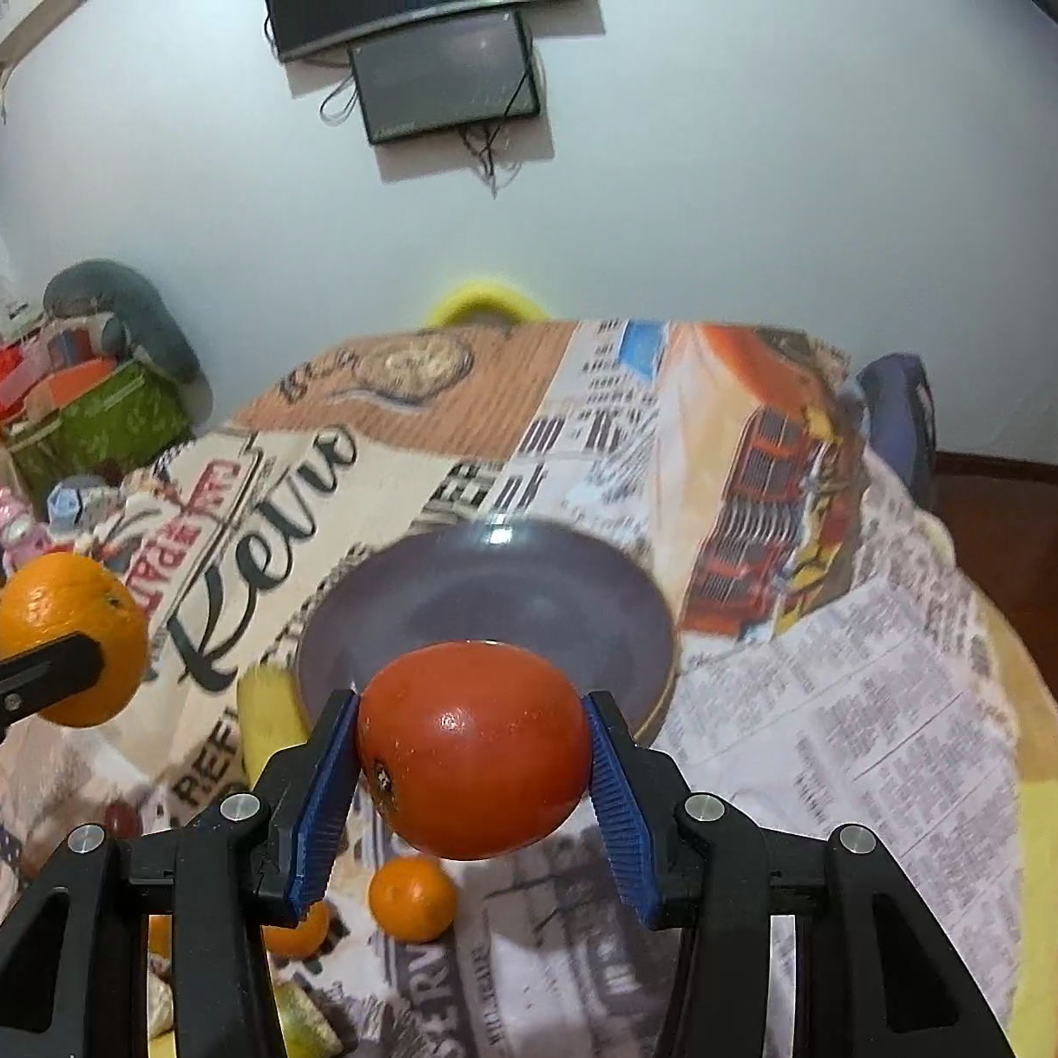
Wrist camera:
**Teleop here, how wide is the red tomato at (475, 752) so I can set the jaws (millimetres)?**
45 mm

**Straight-line distance, the printed newspaper-style cloth at (874, 695) to the purple plate at (527, 600) (millimetres)?**
199 mm

